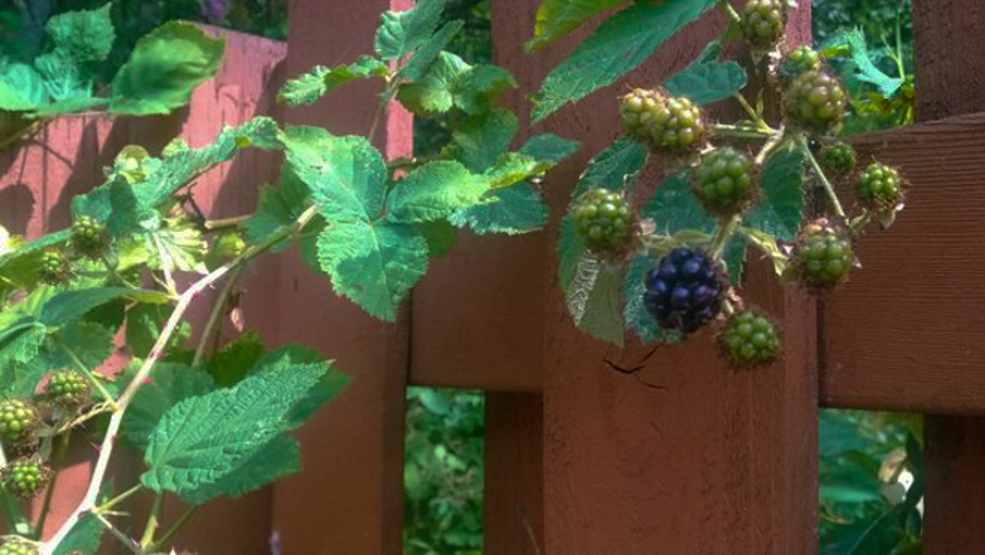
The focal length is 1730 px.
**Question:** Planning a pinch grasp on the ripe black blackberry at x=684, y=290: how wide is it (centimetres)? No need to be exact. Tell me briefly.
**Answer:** Looks like 2cm.

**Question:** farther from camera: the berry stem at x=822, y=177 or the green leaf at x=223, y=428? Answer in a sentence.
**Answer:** It would be the green leaf.

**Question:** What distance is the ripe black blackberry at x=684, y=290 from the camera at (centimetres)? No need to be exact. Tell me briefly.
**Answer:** Roughly 40cm from the viewpoint.

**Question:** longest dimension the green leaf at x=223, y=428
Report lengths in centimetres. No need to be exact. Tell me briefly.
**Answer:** About 6cm, I think.

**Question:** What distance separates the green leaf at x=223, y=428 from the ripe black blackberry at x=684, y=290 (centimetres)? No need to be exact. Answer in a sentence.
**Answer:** I get 17cm.

